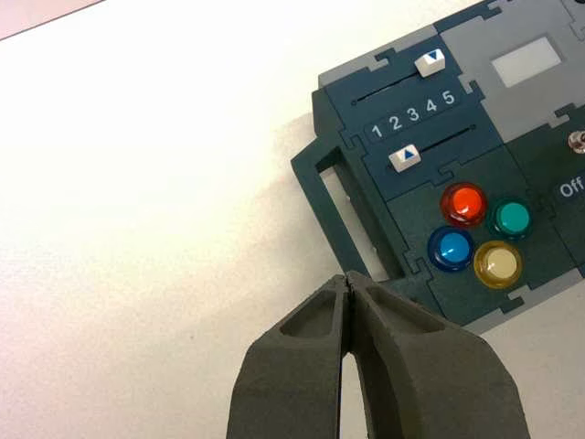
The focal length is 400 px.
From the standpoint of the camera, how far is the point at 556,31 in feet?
0.959

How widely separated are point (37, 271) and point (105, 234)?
7.1 centimetres

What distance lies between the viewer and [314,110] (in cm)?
32.8

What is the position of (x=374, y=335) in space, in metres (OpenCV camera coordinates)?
(0.020, 0.028, 0.095)

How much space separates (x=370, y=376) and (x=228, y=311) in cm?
27.2

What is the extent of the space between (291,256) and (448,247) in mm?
151

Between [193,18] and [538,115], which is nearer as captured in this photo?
[538,115]

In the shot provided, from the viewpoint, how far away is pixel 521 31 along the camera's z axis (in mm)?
295

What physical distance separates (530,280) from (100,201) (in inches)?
14.81

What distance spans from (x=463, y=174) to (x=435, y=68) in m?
0.082

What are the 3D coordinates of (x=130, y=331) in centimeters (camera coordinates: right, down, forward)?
(-14.7, 10.2, 36.9)

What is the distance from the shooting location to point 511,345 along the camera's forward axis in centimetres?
33.8

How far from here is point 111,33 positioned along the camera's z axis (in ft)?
1.373

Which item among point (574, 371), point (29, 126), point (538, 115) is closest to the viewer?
point (538, 115)

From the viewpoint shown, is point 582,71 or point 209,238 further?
point 209,238

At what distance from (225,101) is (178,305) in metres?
0.202

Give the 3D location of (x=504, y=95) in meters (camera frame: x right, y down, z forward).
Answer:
(0.160, -0.094, 0.288)

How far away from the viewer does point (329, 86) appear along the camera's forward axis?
0.300 meters

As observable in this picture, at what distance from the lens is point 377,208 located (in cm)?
28.1

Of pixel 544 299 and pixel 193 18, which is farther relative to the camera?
pixel 193 18

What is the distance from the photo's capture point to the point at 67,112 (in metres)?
0.407

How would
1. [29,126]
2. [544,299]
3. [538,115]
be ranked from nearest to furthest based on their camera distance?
[544,299]
[538,115]
[29,126]

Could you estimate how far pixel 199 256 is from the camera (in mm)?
376
